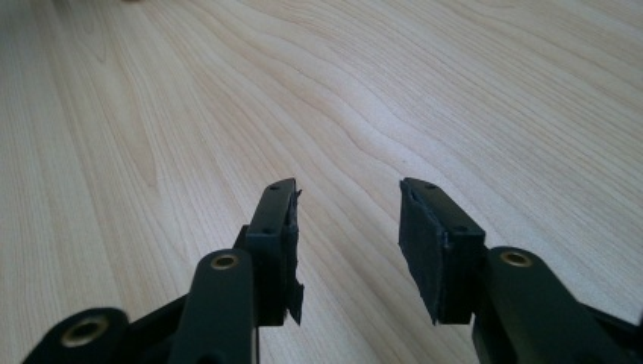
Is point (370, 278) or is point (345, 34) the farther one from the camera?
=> Point (345, 34)
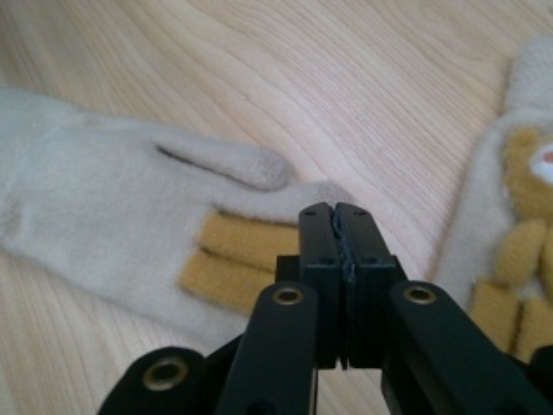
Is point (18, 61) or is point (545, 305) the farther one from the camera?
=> Point (18, 61)
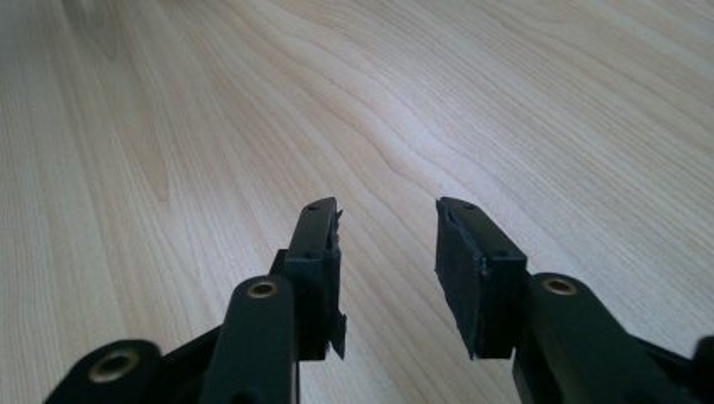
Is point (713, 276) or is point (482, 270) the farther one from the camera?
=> Point (713, 276)
